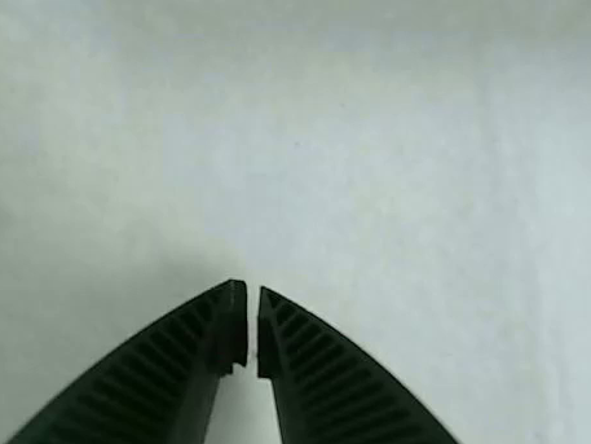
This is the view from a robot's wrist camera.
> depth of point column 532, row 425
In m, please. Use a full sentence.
The camera sees point column 532, row 425 at a depth of 0.133 m.
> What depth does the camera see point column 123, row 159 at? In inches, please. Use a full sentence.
Point column 123, row 159 is at a depth of 5.5 in.
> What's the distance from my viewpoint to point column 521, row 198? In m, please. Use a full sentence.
From where the picture was taken, point column 521, row 198 is about 0.138 m away.
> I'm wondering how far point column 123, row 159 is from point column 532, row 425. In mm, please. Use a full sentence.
The vector from point column 532, row 425 to point column 123, row 159 has a length of 112 mm.
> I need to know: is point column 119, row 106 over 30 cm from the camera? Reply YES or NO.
NO
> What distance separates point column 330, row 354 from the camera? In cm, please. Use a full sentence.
Relative to the camera, point column 330, row 354 sits at a depth of 10.5 cm.
